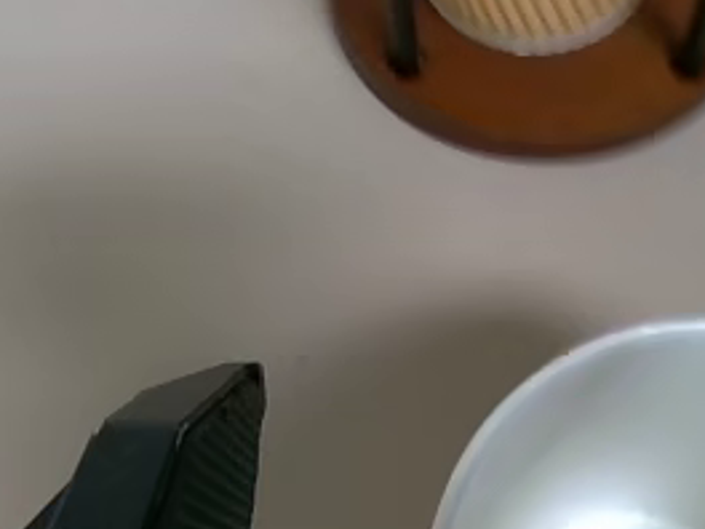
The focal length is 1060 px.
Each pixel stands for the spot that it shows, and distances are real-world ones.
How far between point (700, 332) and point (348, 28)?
0.475 feet

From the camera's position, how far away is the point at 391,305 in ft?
0.78

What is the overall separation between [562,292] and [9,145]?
0.14 metres

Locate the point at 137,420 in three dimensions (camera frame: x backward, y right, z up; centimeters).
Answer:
(-8.1, -1.6, -1.2)

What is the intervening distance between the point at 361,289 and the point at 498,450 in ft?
0.31

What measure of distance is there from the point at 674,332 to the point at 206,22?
0.17 meters

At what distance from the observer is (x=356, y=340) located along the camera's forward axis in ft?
0.77

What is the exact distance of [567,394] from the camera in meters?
0.15

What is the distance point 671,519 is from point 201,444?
0.14 metres

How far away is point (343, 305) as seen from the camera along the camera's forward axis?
23.8 cm

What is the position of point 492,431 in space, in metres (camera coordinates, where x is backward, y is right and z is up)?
(-0.141, 0.019, -0.023)

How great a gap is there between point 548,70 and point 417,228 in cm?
4.8

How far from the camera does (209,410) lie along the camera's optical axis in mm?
85

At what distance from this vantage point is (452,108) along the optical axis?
244 mm

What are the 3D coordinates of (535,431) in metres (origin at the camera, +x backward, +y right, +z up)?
(-0.155, 0.027, -0.025)

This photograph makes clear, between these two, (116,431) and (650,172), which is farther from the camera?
(650,172)

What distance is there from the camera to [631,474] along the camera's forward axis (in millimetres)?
186

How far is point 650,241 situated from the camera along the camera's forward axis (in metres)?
0.24

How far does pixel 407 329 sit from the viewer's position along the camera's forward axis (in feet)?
0.77
